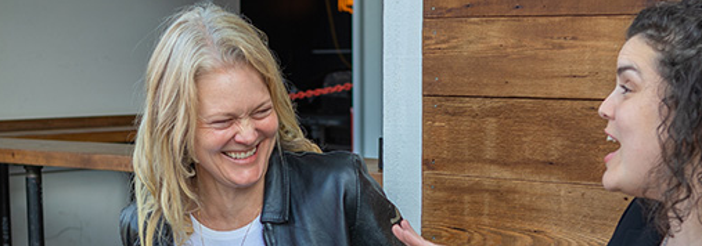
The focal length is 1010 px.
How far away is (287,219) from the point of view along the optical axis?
5.93 ft

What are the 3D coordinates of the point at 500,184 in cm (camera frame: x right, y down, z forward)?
(32, 13, 222)

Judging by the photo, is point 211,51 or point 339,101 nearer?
point 211,51

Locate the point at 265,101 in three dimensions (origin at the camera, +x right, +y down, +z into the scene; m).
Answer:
(-0.15, -0.04, 1.76)

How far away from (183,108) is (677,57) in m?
0.80

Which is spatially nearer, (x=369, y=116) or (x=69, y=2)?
(x=369, y=116)

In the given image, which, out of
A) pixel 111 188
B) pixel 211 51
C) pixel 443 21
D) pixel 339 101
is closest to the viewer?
pixel 211 51

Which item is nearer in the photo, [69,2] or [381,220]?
[381,220]

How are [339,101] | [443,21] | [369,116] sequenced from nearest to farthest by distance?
[443,21]
[369,116]
[339,101]

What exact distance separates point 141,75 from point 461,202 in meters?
2.69

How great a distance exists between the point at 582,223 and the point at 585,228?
0.5 inches

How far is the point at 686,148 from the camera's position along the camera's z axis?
4.51 ft

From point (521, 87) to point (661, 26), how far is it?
75cm

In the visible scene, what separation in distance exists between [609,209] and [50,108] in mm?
2931

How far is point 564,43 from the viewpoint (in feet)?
6.95

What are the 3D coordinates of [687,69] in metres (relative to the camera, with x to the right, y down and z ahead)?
(0.44, -0.07, 1.38)

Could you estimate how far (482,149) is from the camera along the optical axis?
2235 millimetres

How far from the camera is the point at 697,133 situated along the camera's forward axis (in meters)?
1.39

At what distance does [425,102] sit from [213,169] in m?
0.69

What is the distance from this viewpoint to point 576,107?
212 cm

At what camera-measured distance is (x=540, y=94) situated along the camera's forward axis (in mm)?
2153

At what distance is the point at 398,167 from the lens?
93.2 inches

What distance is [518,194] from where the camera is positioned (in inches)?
86.7
